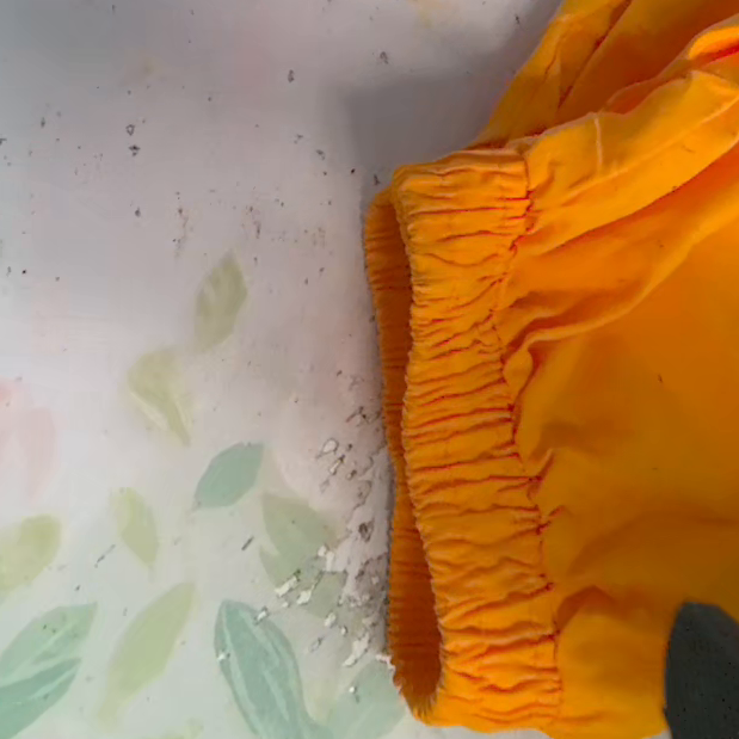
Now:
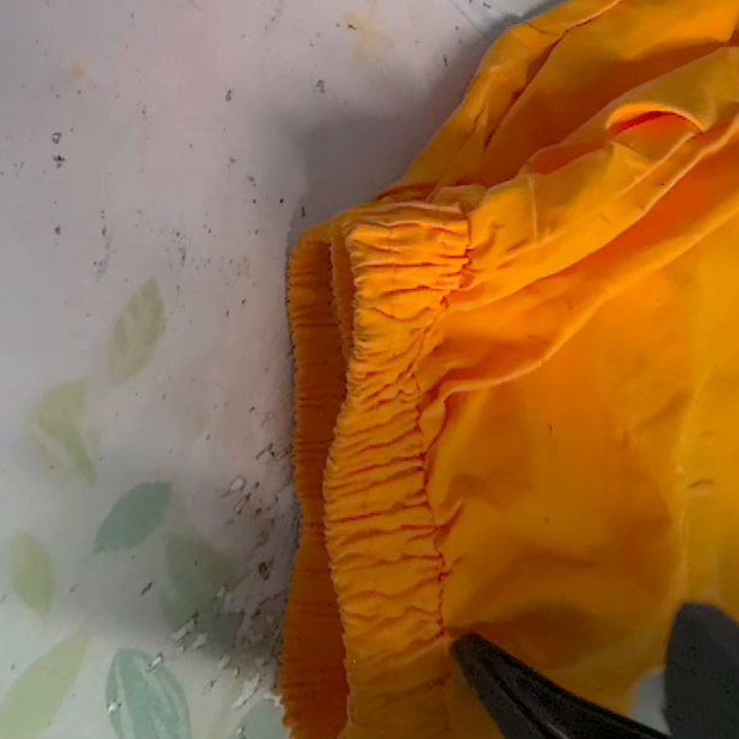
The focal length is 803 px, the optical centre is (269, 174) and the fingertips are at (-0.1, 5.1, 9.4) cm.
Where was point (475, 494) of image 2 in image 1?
[568, 443]
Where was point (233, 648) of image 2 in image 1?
[338, 608]
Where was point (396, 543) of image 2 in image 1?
[485, 493]
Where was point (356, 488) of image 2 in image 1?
[434, 437]
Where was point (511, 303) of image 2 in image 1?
[593, 246]
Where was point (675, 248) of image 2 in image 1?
out of view
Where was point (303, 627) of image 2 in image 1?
[406, 587]
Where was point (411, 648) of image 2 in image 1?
[509, 600]
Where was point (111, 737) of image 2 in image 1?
[222, 685]
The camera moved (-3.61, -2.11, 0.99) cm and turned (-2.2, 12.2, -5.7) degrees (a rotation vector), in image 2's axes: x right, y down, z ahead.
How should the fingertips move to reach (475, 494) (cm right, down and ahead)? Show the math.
Match in image 1: (568, 443)
Lens distortion: small
With the camera's turn undone = (568, 443) rotated by (2.2, -12.2, 5.7) degrees = (359, 415)
Disparity in x = 359 - 475 = -116 px
Pixels from centre = 359 - 269 = 90 px
Depth = (focal length · move right - pixels from centre · move ahead) / disparity = (803 · (-3.61) - 90 · 0.99) / (-116) = (-2898.83 - 89.1) / (-116) = -2987.93 / (-116) = 25.8 cm
Right of the camera ≈ 6.6 cm
Down from the camera ≈ 9.6 cm
Offset = (right, down, depth) - fingertips = (6.6, 9.6, 25.8) - (-0.1, 5.1, 9.4) = (6.7, 4.5, 16.4) cm
Is that point where the fingertips would close? no
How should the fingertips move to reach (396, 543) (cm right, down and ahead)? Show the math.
Match in image 1: (485, 493)
Lens distortion: small
With the camera's turn undone = (485, 493) rotated by (2.2, -12.2, 5.7) degrees = (278, 460)
Disparity in x = 278 - 396 = -118 px
Pixels from centre = 278 - 269 = 9 px
Depth = (focal length · move right - pixels from centre · move ahead) / disparity = (803 · (-3.61) - 9 · 0.99) / (-118) = (-2898.83 - 8.91) / (-118) = -2907.74 / (-118) = 24.6 cm
Right of the camera ≈ 3.9 cm
Down from the camera ≈ 10.6 cm
Offset = (right, down, depth) - fingertips = (3.9, 10.6, 24.6) - (-0.1, 5.1, 9.4) = (4.0, 5.5, 15.2) cm
Is that point where the fingertips would close? no
